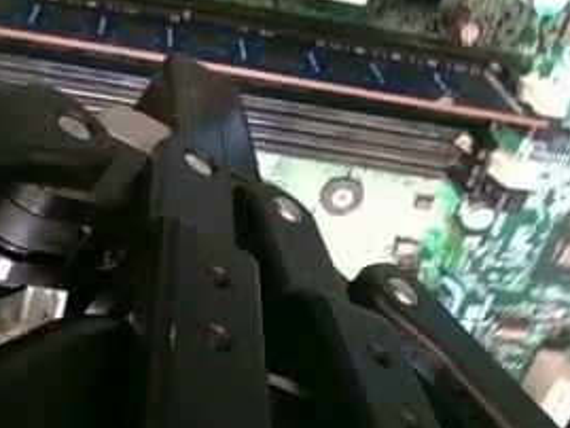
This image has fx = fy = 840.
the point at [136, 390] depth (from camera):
75 mm.
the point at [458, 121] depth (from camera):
221 mm.
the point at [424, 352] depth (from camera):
112 mm.
